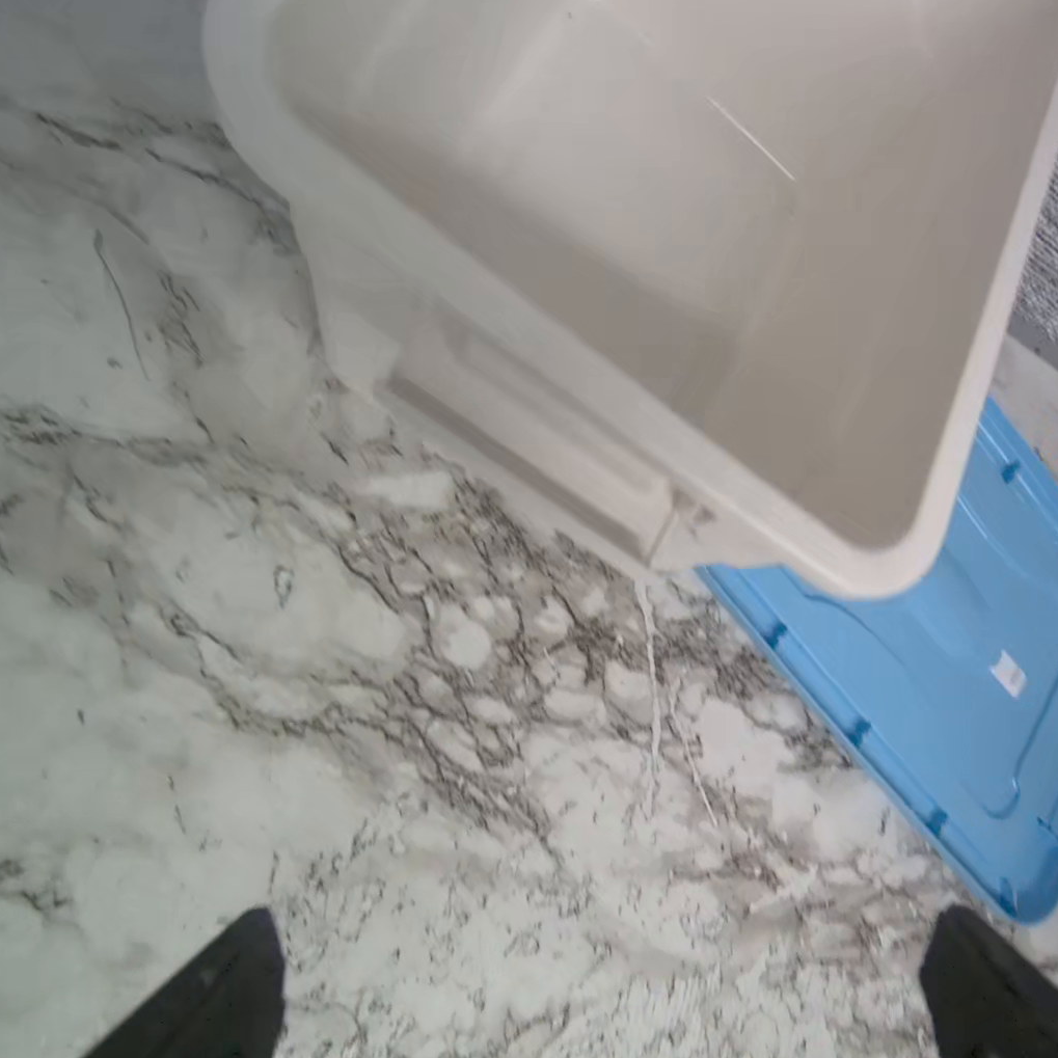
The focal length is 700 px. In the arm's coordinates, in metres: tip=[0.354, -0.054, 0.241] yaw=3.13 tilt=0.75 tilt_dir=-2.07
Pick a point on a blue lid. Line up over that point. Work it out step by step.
Blue lid: at (977, 684)
Where the gripper would land: (379, 770)
Gap right in the picture ≈ 0.363 m
Gap up in the picture ≈ 0.034 m
Picture right, in the arm's axes = (cos(yaw), sin(yaw)) = (cos(3.13), sin(3.13)) = (-1.000, 0.012)
Picture up, in the arm's axes = (-sin(yaw), cos(yaw)) = (-0.012, -1.000)
Move = gap right * picture right + gap up * picture up = 0.363 * (-1.000, 0.012) + 0.034 * (-0.012, -1.000) = (-0.363, -0.030) m
Target = tip + move = (0.354, -0.054) + (-0.363, -0.030) = (-0.009, -0.084) m
Distance to move = sqrt((-0.363)^2 + (-0.030)^2) = 0.364 m
Lined up to begin with (within 0.02 m)? 0.364 >= 0.02, so no
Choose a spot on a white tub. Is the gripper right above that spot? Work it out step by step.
White tub: at (658, 161)
Where the gripper would land: (379, 770)
Gap right in the picture ≈ 0.141 m
Gap up in the picture ≈ 0.319 m
Picture right, in the arm's axes = (cos(yaw), sin(yaw)) = (cos(3.13), sin(3.13)) = (-1.000, 0.012)
Picture up, in the arm's axes = (-sin(yaw), cos(yaw)) = (-0.012, -1.000)
Move = gap right * picture right + gap up * picture up = 0.141 * (-1.000, 0.012) + 0.319 * (-0.012, -1.000) = (-0.145, -0.317) m
Target = tip + move = (0.354, -0.054) + (-0.145, -0.317) = (0.209, -0.371) m
Distance to move = sqrt((-0.145)^2 + (-0.317)^2) = 0.349 m
Lined up (within 0.02 m)? 0.349 >= 0.02, so no
